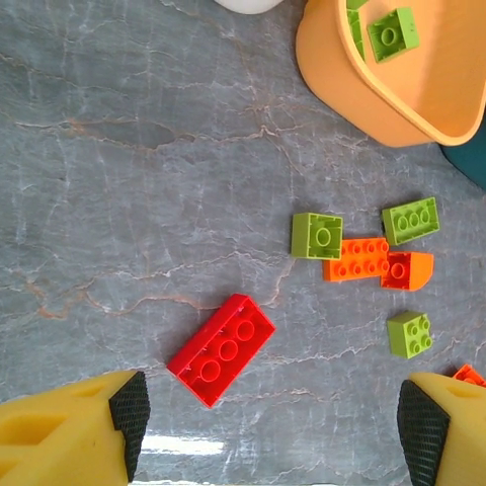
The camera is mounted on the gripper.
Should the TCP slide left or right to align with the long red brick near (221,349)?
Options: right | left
left
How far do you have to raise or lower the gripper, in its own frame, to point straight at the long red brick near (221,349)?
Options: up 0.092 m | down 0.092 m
down 0.092 m
